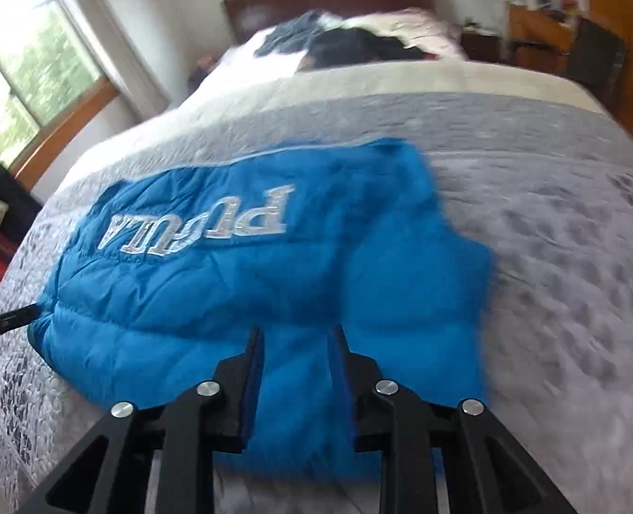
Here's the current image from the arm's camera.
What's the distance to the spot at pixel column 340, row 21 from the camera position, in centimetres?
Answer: Its depth is about 167.8 cm.
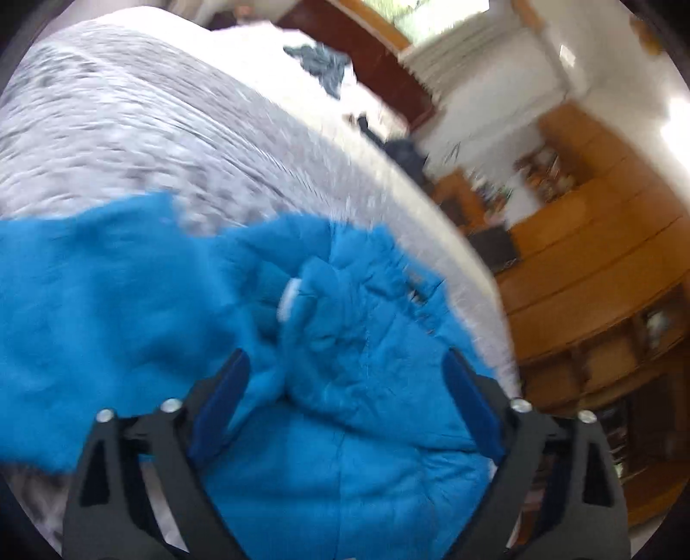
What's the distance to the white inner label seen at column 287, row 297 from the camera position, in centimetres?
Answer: Its depth is about 20.0 cm.
